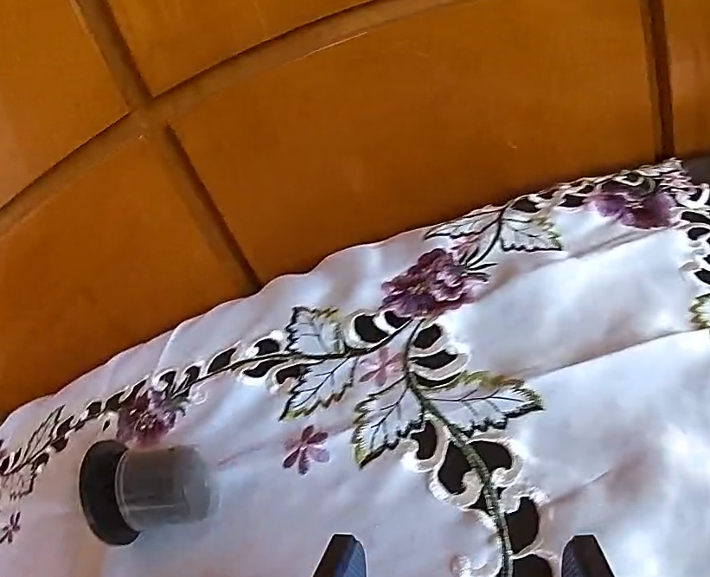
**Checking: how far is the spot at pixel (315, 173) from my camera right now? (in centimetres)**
42.1

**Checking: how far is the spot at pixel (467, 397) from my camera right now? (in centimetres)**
25.4

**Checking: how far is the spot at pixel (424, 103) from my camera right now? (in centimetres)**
39.4

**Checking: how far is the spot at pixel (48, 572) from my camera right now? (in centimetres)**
27.2

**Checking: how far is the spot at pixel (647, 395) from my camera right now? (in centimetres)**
21.3

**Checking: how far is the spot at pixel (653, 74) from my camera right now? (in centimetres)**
37.5

